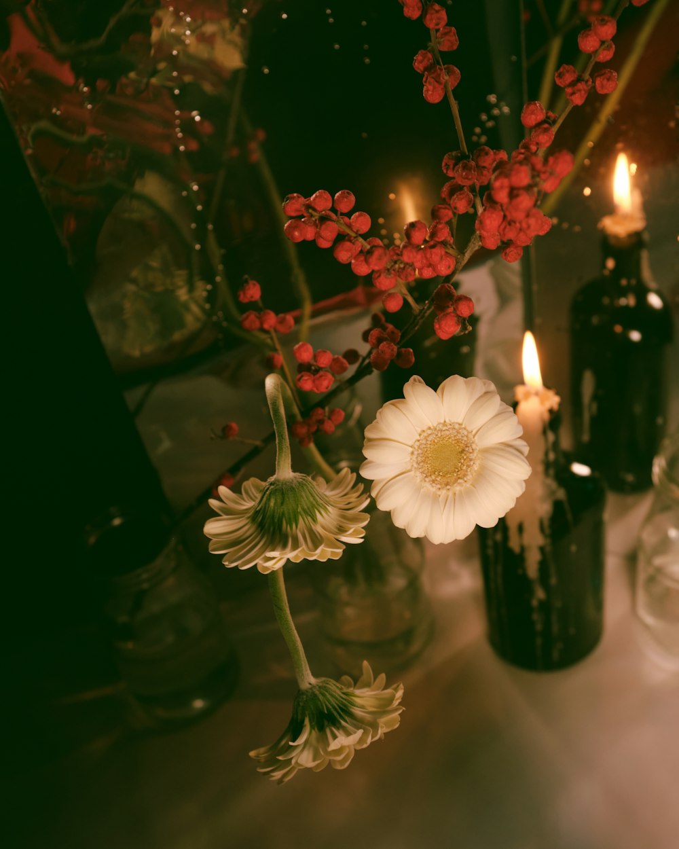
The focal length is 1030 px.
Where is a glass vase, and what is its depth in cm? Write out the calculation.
Pixel: (159, 617)
Opposite edges: (117, 509), (199, 716)
Span in pixels = √((199 − 117)² + (716 − 509)²) = 223 px
Actual span ≈ 16.3 cm
Depth = focal length × actual span / span in pixels = 1030 × 16.3 / 223 = 75.3 cm
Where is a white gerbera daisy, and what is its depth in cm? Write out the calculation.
Pixel: (445, 458)
Opposite edges: (377, 502), (515, 415)
Span in pixels = √((515 − 377)² + (502 − 415)²) = 163 px
Actual span ≈ 8.3 cm
Depth = focal length × actual span / span in pixels = 1030 × 8.3 / 163 = 52.4 cm
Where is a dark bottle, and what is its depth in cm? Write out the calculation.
Pixel: (618, 367)
Opposite edges: (618, 237), (618, 489)
Span in pixels = 489 − 237 = 252 px
Actual span ≈ 20.8 cm
Depth = focal length × actual span / span in pixels = 1030 × 20.8 / 252 = 85.0 cm
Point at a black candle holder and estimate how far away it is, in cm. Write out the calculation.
Pixel: (560, 578)
Opposite edges: (527, 667), (557, 418)
Span in pixels = √((557 − 527)² + (667 − 418)²) = 251 px
Actual span ≈ 17.8 cm
Depth = focal length × actual span / span in pixels = 1030 × 17.8 / 251 = 73.0 cm
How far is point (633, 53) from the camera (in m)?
0.77
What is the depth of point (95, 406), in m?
0.81
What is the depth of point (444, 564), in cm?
87.1
